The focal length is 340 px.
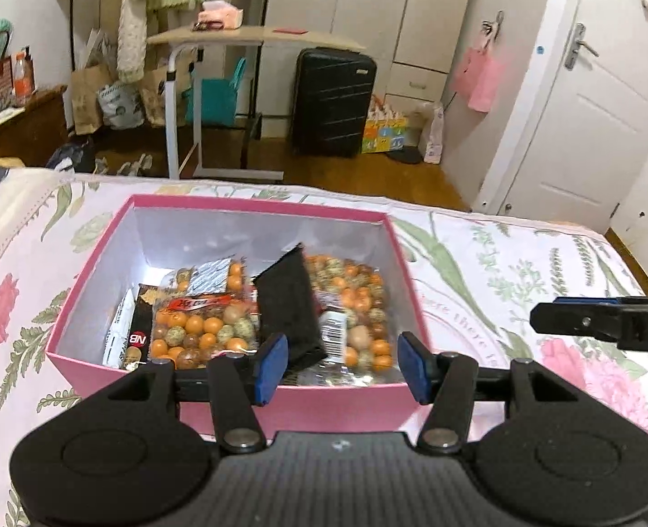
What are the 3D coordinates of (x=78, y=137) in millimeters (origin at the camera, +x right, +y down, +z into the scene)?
(-1293, -647, 1332)

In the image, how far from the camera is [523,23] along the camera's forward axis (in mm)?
957

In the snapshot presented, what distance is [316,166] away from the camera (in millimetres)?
1575

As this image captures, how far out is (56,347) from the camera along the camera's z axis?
7.37 inches

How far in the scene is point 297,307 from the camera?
25.9cm

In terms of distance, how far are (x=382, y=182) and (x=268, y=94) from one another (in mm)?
728

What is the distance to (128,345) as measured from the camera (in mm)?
262

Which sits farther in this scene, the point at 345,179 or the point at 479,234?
the point at 345,179

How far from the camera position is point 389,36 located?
1424mm

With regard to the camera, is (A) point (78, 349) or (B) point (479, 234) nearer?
(A) point (78, 349)

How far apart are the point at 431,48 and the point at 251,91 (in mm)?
977

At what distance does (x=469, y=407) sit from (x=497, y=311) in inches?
15.74

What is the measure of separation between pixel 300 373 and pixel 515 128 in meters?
1.408

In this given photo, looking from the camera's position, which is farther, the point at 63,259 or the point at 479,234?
the point at 479,234

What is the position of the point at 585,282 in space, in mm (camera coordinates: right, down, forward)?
(474, 37, 482)

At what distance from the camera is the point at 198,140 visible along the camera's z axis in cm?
121.0

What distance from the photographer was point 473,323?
398 mm

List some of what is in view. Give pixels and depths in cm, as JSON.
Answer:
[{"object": "floral bedsheet", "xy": [516, 275], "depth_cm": 47.6}, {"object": "black snack packet", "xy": [289, 311], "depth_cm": 26.0}, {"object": "pink box", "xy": [257, 204], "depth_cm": 34.4}, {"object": "white door", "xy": [607, 116], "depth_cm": 104.8}, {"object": "black suitcase", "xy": [332, 102], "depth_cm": 144.4}, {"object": "rolling table", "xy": [244, 40], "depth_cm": 73.0}]
